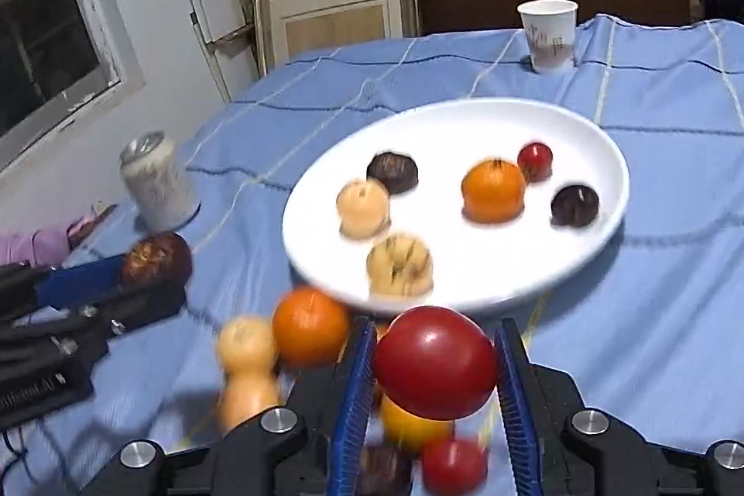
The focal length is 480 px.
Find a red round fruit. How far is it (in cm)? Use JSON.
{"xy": [433, 363], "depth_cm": 10.6}
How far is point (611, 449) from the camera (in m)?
0.066
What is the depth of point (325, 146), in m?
0.511
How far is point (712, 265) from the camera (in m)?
0.265
